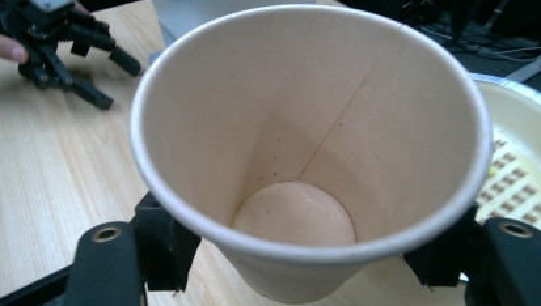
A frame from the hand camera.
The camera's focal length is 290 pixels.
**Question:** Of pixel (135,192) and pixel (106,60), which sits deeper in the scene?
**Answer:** Looks like pixel (106,60).

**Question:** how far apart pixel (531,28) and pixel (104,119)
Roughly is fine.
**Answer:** My estimate is 2.30 m.

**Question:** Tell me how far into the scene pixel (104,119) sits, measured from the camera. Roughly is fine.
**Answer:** It's about 0.34 m away.

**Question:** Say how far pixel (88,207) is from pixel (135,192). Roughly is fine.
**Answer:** It comes to 0.04 m.

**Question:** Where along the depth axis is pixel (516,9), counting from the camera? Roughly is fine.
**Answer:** Roughly 1.69 m.

